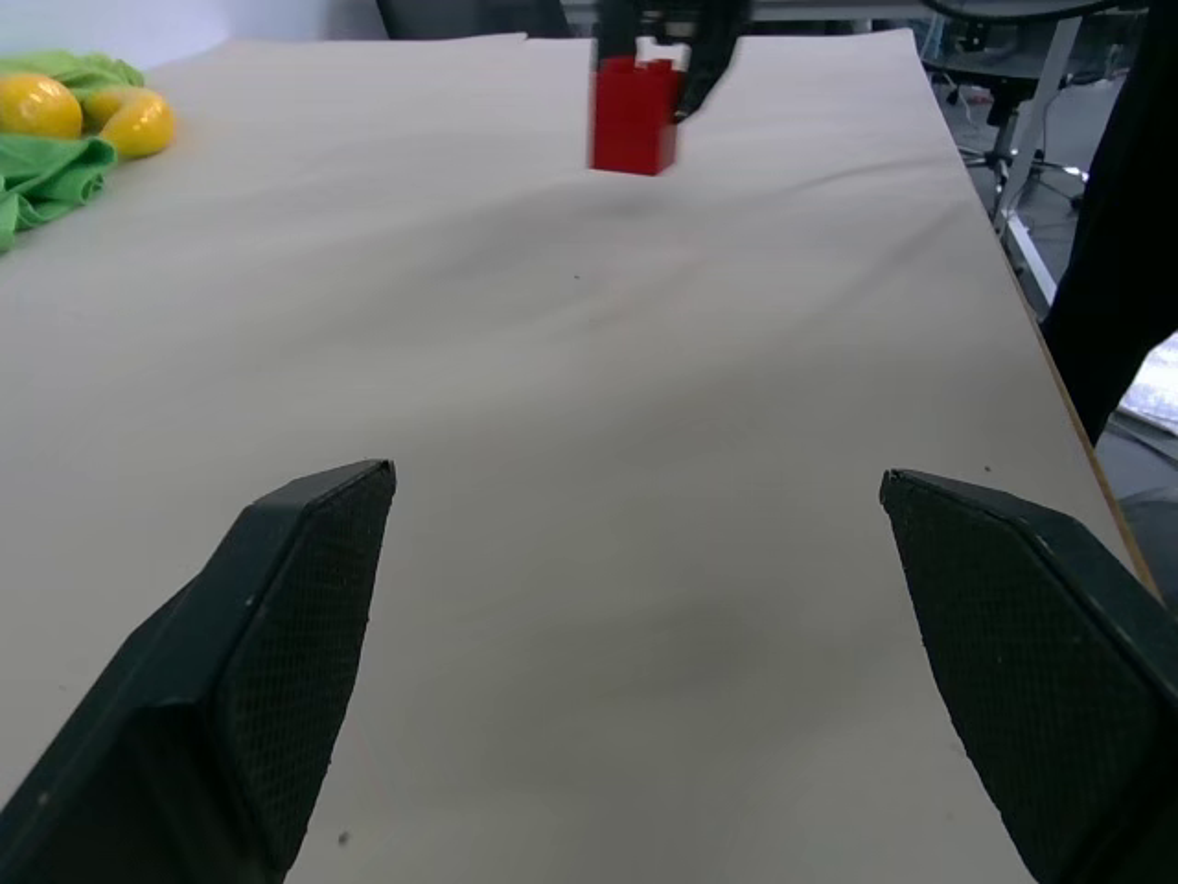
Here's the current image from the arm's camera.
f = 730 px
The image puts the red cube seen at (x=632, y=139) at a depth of 27.9 cm.
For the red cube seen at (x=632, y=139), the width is 3.0 cm.
